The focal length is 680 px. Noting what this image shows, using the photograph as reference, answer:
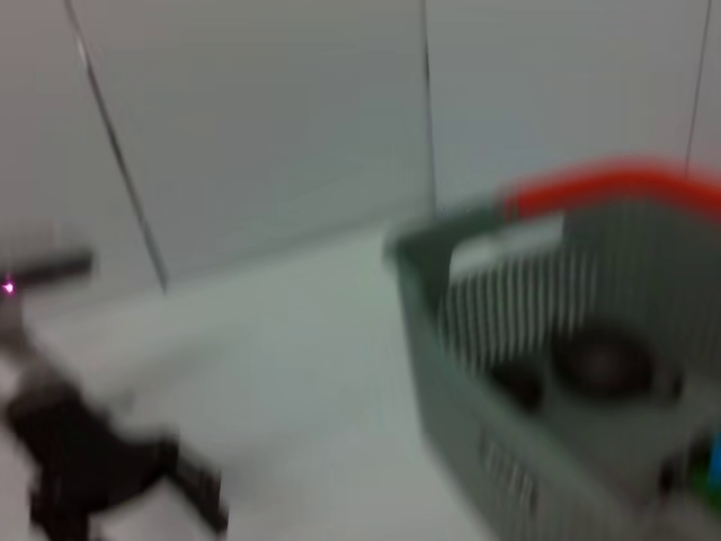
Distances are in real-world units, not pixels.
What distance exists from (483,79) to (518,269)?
301 mm

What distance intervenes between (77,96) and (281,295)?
0.304 m

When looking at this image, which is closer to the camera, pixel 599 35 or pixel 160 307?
pixel 599 35

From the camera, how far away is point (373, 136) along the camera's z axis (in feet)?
2.932

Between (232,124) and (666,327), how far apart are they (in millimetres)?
524

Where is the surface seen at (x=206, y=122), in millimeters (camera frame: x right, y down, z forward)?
(-188, -176, 802)

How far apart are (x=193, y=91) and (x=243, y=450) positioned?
42.0 cm

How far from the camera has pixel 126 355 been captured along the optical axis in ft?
2.305

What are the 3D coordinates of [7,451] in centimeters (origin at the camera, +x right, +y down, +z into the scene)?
(-31.8, 15.8, 60.8)

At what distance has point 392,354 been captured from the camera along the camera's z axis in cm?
65.0

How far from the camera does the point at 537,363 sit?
601 millimetres

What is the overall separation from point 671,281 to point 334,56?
1.529ft

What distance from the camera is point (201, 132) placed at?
80.6 centimetres

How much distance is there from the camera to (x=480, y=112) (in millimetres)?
821

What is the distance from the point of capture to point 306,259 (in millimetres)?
816

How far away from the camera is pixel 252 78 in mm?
794

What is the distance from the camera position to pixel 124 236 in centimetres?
84.0

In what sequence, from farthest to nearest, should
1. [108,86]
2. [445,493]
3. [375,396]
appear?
[108,86] > [375,396] > [445,493]

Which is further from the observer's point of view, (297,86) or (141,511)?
(297,86)

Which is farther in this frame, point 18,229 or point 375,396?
point 18,229

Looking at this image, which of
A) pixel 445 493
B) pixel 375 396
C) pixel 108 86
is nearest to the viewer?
pixel 445 493

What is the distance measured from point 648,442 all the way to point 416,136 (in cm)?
52.7

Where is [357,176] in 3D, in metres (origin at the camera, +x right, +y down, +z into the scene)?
(-0.013, -0.130, 0.916)
